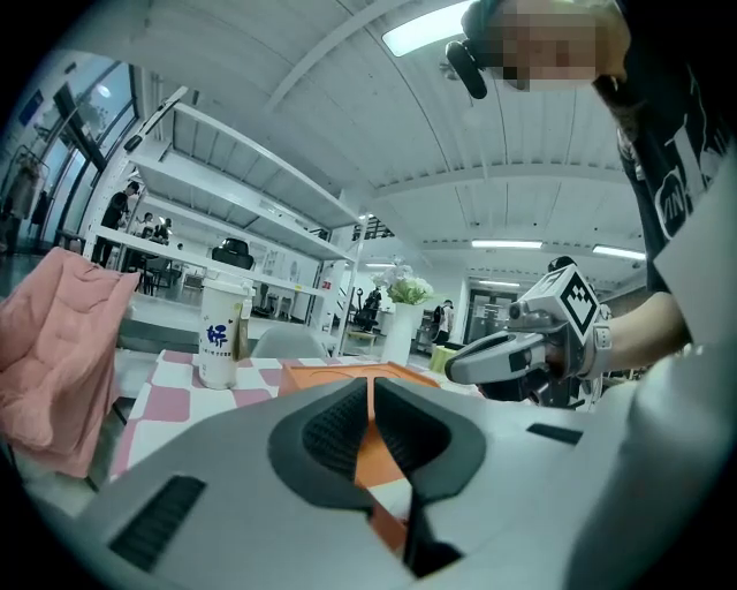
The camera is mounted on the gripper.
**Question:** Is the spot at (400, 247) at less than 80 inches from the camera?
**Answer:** No

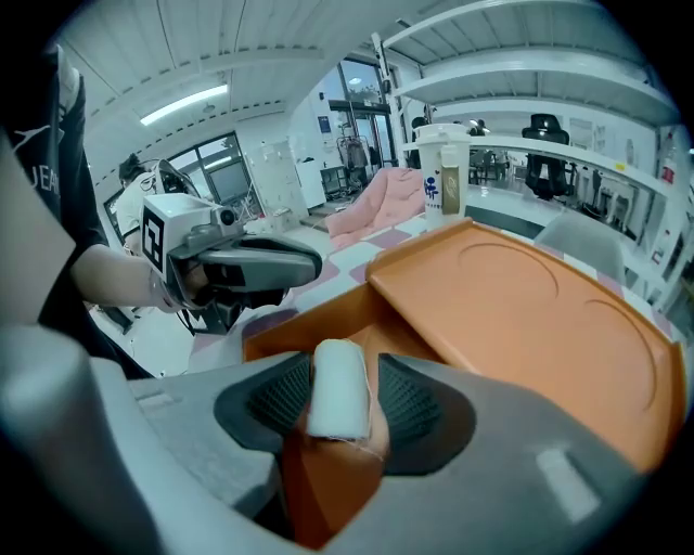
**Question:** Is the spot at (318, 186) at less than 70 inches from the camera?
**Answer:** No

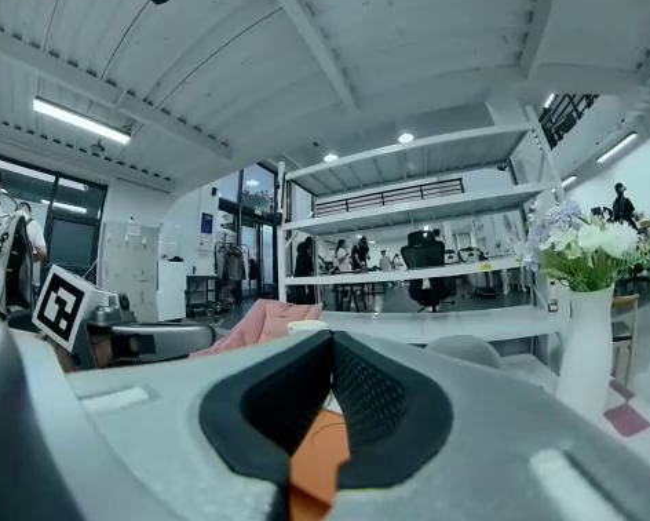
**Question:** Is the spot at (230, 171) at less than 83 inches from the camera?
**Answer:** No

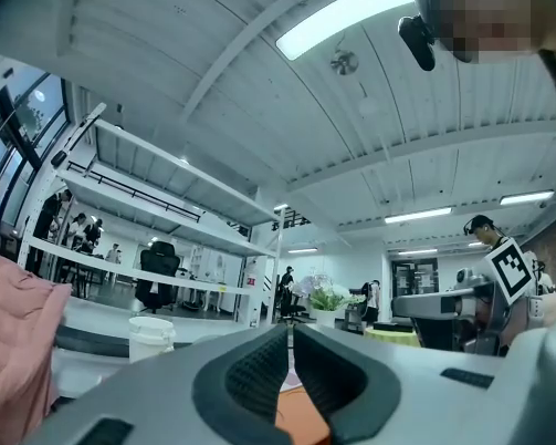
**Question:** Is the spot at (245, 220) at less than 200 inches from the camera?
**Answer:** Yes

